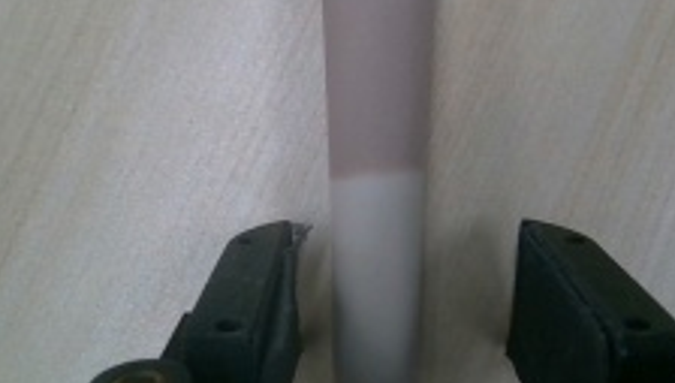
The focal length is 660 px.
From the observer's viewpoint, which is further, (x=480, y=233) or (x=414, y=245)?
(x=480, y=233)

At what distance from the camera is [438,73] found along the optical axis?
0.119 m

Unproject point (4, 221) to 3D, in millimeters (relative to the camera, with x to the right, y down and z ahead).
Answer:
(-58, 5, 115)

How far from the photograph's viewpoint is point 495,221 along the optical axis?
0.382ft

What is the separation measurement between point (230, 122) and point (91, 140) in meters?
0.025

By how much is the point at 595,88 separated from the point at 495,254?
3.5 centimetres

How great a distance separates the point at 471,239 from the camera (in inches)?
4.57

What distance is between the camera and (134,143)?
4.61 inches

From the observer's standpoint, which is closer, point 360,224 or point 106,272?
point 360,224

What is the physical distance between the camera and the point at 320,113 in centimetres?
11.8

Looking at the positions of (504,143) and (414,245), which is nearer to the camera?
(414,245)

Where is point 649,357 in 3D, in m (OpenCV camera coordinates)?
(0.033, 0.017, 0.067)

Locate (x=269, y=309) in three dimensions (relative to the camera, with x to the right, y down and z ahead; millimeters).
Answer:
(-8, 14, 77)

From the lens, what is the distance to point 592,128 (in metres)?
0.118

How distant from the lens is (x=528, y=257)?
0.294ft

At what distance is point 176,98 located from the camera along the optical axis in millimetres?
118

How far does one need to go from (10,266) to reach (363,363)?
67 mm

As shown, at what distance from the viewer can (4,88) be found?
0.386 ft

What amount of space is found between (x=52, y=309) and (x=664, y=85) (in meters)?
0.116

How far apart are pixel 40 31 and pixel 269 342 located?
78 mm
